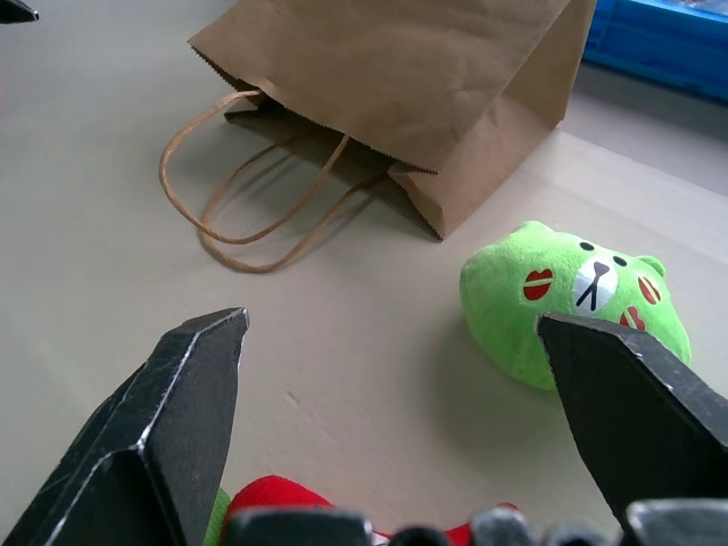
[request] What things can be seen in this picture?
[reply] A brown paper bag, a green plush toy, part of a blue container, a partly hidden red and green item, and black gripper fingers.
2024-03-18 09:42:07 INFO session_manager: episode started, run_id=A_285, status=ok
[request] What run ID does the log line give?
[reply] A_285
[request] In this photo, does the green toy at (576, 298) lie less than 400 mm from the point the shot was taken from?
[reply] Yes
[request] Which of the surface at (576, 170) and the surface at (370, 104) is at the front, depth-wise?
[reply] The surface at (370, 104) is closer to the camera.
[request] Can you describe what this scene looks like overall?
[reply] A black two-fingered gripper reaches over a pale, flat surface. A brown paper bag with twisted handles lies near the top, and a bright green plush toy with an animal face sits on the right. Something red and green is partly hidden at the bottom, and part of a blue container shows in the top right corner.
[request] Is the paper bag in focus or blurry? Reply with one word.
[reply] Focus
